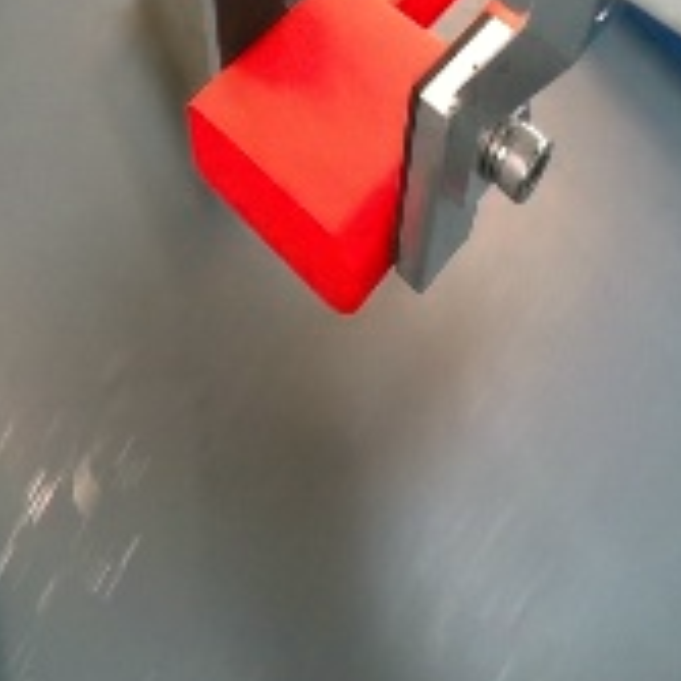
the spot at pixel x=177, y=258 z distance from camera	10.1 inches
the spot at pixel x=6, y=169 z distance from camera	10.9 inches
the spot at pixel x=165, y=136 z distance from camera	11.3 inches
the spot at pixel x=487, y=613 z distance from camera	7.9 inches
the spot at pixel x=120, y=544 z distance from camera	8.1 inches
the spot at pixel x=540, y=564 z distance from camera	8.1 inches
